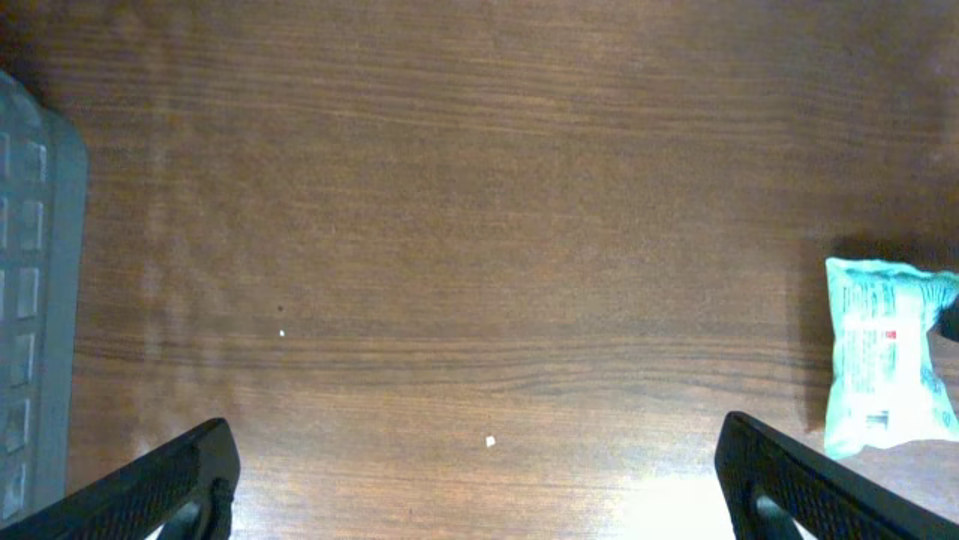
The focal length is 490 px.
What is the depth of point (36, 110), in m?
0.269
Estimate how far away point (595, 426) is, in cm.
32.2
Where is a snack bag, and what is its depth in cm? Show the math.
Location: (890, 407)
Opposite edges: (891, 263), (891, 446)
Span in pixels = 446 − 263 = 183 px
Real span ≈ 11.5 cm
Depth = focal length × real span ÷ span in pixels = 490 × 11.5 ÷ 183 = 30.8 cm
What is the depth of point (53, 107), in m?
0.311
